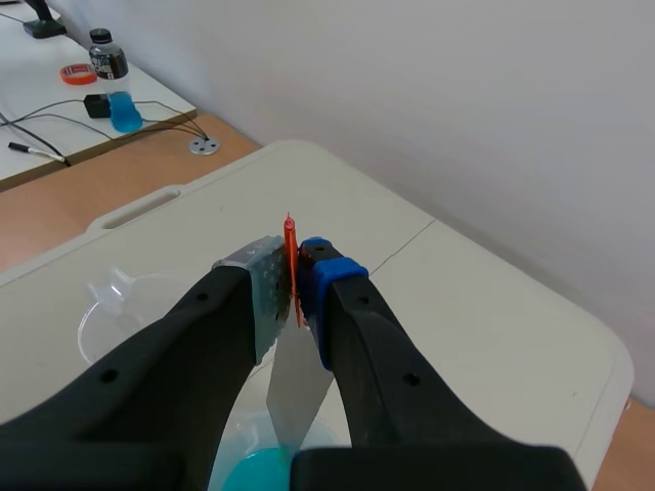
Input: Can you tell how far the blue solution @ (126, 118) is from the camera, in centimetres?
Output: 94.8 centimetres.
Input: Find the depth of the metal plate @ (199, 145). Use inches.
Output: 37.7 inches.
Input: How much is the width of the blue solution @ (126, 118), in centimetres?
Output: 6.2 centimetres.
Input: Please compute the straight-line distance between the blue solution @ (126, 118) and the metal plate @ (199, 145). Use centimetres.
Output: 18.5 centimetres.
